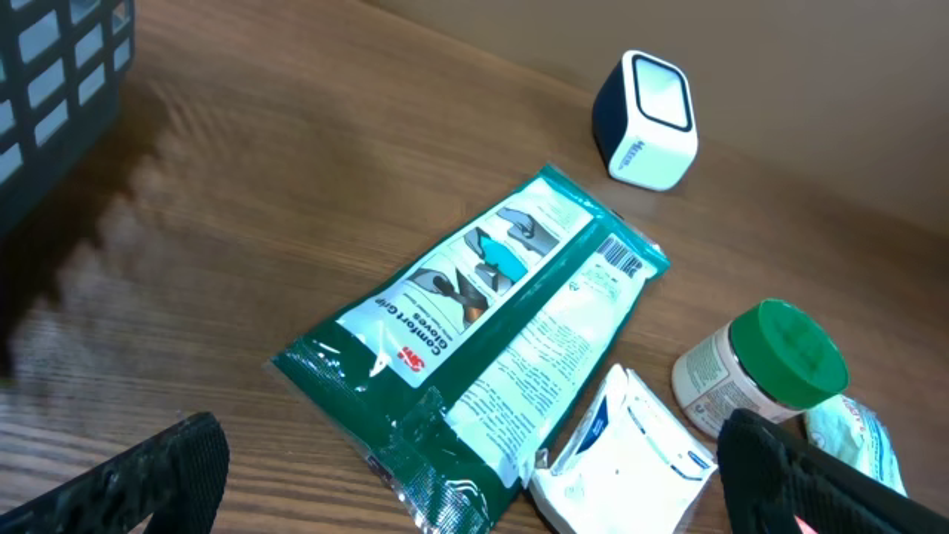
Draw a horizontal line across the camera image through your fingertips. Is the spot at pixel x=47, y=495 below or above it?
The spot at pixel x=47, y=495 appears below the fingertips in the camera image.
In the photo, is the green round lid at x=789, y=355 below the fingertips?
No.
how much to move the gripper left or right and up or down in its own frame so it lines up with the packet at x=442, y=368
To center the packet at x=442, y=368 on the tool axis, the gripper moves 0.7 in to the left and 3.8 in down.
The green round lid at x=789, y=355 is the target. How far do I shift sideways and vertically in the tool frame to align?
It's 7.4 in to the right and 4.0 in down in the gripper's frame.
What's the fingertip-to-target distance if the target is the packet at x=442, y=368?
I estimate 7.0 in.
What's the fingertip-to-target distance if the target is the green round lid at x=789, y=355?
I estimate 10.6 in.
